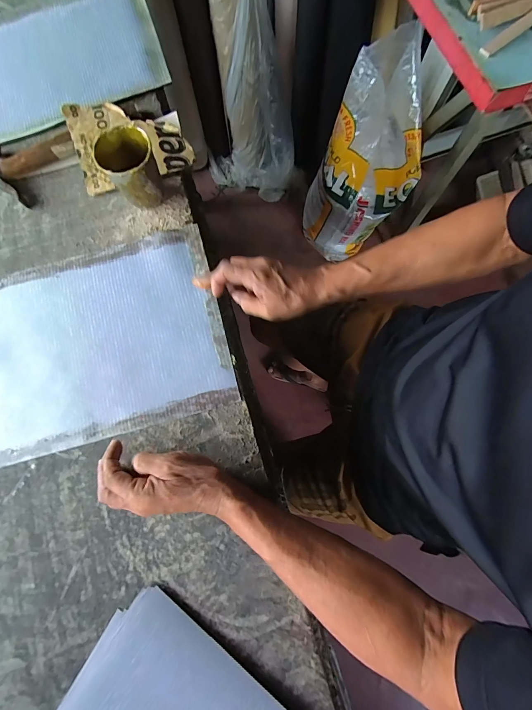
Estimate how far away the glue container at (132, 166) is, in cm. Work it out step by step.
Opposite edges: (115, 126), (139, 208)
Physical size ≈ 11.2 cm
Apparent size = √((139 − 115)² + (208 − 126)²) = 85 px
Focal length ≈ 320 px
Depth = focal length × physical size ÷ apparent size = 320 × 11.2 ÷ 85 = 42.2 cm
